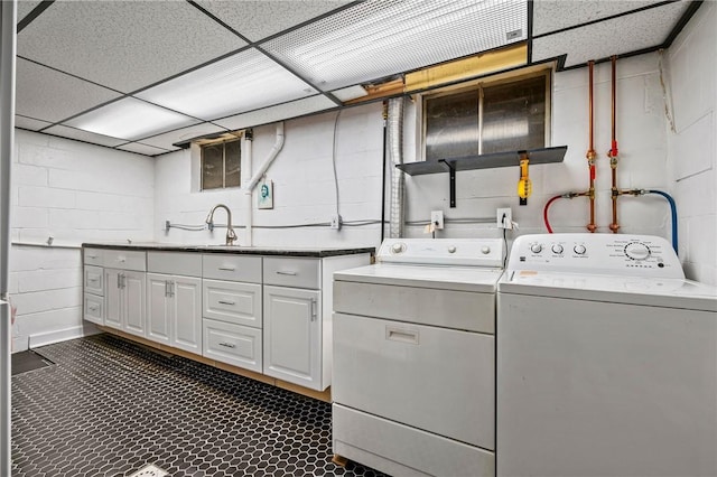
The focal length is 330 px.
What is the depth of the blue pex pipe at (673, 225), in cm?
156.2
